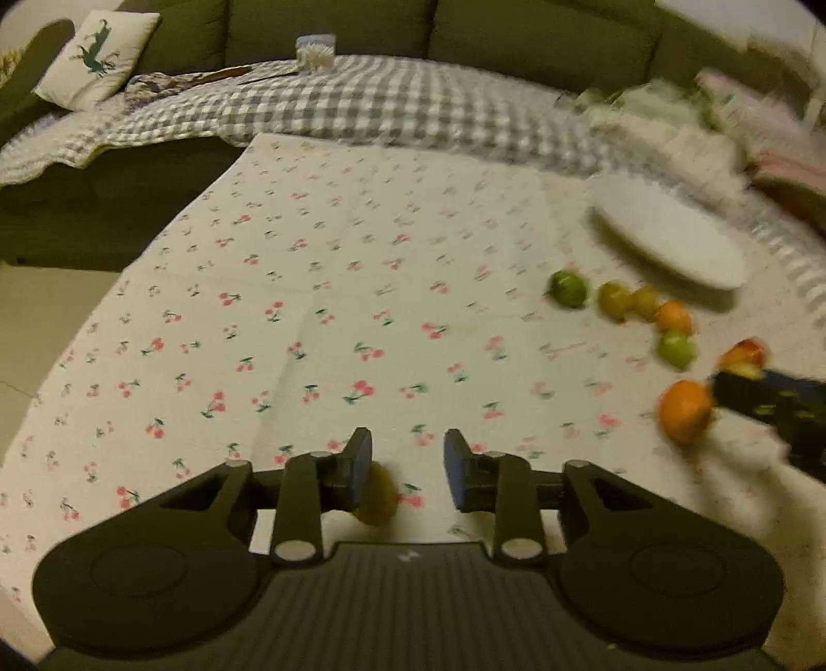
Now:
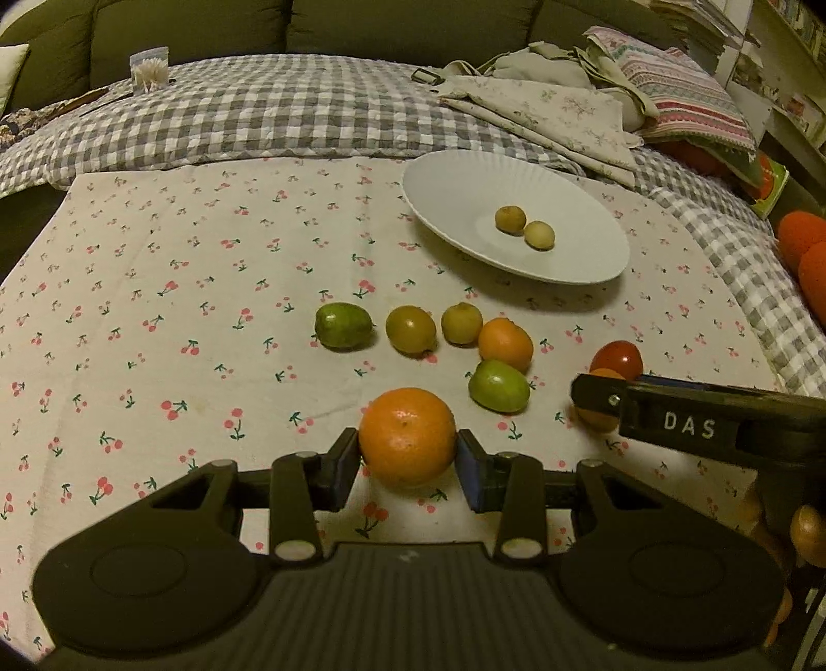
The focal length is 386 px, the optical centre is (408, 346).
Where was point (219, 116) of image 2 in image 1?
[409, 108]
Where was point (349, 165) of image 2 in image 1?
[529, 172]
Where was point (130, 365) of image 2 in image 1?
[379, 292]
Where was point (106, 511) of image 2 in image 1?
[366, 410]
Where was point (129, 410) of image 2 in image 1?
[388, 327]
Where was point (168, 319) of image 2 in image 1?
[408, 262]
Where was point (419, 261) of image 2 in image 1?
[605, 254]
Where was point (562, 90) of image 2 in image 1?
[684, 130]
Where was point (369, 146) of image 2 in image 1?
[542, 159]
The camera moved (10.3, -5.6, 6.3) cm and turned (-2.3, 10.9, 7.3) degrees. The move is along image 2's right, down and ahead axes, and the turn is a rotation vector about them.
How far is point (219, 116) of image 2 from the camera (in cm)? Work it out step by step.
Match in image 1: (409, 108)
Lens distortion: too large to triangulate
Depth ≈ 36.2 cm
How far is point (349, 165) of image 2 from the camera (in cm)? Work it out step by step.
Match in image 1: (529, 172)
Lens distortion: too large to triangulate
Depth ≈ 38.5 cm
